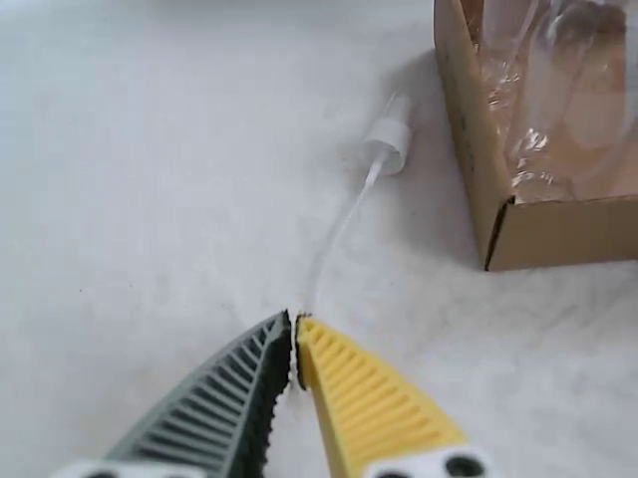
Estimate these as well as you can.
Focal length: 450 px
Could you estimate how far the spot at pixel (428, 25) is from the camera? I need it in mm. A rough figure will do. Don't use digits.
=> two hundred seventy-six millimetres
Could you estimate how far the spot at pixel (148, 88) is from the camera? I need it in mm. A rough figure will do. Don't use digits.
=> two hundred ninety-seven millimetres
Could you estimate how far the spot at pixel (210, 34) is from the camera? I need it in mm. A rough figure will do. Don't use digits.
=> three hundred sixteen millimetres
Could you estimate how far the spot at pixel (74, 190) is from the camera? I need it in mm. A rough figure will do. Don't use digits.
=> two hundred sixty-two millimetres
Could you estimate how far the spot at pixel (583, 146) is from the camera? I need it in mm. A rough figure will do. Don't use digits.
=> two hundred three millimetres
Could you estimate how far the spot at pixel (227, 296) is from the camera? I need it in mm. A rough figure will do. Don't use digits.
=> two hundred seven millimetres
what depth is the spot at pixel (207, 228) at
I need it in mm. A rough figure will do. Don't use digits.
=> two hundred twenty-nine millimetres
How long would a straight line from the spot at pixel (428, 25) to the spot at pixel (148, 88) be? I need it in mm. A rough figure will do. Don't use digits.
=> one hundred eighty-three millimetres
